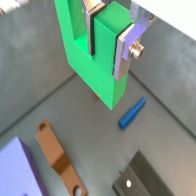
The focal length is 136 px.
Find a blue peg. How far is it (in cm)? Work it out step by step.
Location: (133, 112)
Endpoints: (119, 127), (146, 100)
Size in pixels = √((146 - 119)² + (127 - 100)²) = 38 px
Actual size ≈ 10.4 cm
Distance from the camera = focal length · actual size / size in pixels = 136 · 10.4 / 38 = 37.2 cm
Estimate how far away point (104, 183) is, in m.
0.323
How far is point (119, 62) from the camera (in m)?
0.128
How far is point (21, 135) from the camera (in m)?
0.378
